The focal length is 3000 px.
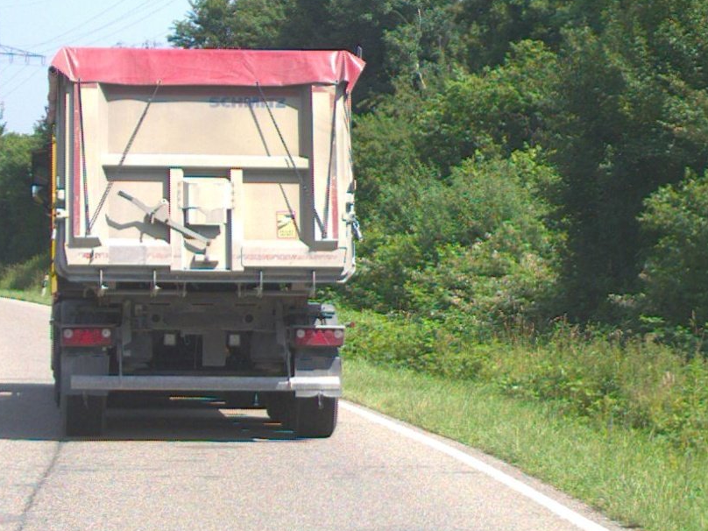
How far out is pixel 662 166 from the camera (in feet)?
145

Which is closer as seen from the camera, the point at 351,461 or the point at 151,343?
the point at 351,461

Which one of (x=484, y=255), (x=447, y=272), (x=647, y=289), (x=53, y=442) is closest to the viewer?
(x=53, y=442)

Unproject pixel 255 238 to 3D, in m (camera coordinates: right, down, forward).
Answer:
(-0.82, -0.22, 24.90)

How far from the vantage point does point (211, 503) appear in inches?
752

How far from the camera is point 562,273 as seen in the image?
50033 mm

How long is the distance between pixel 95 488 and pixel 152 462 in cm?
270

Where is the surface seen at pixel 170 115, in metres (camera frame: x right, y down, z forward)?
(-1.54, -1.25, 25.18)

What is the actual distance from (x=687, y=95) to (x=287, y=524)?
24877 mm

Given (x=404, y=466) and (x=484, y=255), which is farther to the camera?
(x=484, y=255)

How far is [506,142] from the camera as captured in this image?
245 feet

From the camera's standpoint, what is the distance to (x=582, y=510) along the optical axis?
1912cm

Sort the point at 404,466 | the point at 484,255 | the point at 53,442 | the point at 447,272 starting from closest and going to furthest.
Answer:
the point at 404,466 < the point at 53,442 < the point at 484,255 < the point at 447,272

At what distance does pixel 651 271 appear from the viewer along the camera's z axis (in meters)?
44.5

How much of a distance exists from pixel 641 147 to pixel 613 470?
76.7 ft

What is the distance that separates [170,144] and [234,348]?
186 cm

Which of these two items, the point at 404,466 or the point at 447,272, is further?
the point at 447,272

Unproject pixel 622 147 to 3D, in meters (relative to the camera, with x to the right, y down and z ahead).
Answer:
(4.03, -1.76, 45.18)

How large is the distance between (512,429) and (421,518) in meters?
8.15

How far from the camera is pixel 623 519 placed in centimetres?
1848

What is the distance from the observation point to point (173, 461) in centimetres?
2262

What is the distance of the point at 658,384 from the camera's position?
96.2 ft

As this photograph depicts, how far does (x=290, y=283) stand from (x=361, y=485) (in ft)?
14.2
